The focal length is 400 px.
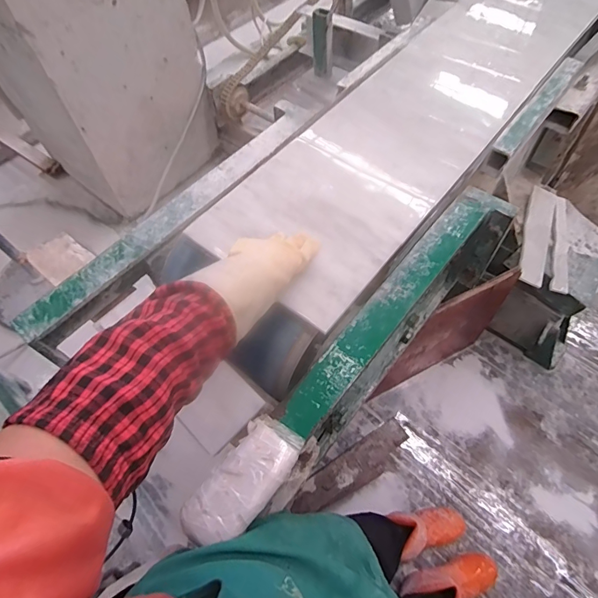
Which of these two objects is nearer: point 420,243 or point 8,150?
point 420,243

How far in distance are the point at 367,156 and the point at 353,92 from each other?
184 millimetres

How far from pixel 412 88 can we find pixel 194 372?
80.0 centimetres

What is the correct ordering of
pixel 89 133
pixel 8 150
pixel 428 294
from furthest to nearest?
pixel 8 150 > pixel 89 133 > pixel 428 294

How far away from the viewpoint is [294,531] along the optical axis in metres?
0.554

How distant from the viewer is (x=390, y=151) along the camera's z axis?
2.475ft

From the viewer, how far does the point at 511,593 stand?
3.286 feet

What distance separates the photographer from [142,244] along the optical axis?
709 millimetres

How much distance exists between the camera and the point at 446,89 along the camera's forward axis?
2.799 ft

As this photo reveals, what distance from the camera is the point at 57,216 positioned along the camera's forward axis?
1.787m

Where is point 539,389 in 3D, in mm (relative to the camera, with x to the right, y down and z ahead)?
(756, 285, 1256)

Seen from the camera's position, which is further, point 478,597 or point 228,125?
point 228,125

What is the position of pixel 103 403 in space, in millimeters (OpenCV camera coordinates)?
(-129, 69, 264)

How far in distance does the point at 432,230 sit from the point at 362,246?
5.63 inches

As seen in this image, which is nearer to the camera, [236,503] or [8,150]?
[236,503]

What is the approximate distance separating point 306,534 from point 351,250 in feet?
1.396

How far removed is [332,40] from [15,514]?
1.561 metres

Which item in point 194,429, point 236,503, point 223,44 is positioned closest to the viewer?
point 236,503

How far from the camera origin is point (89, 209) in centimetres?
172.5

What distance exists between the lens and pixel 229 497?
48.5 cm

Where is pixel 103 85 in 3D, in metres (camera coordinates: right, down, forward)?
(-0.643, -0.702, 1.315)

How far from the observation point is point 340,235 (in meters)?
0.659

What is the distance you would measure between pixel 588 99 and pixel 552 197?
279 mm
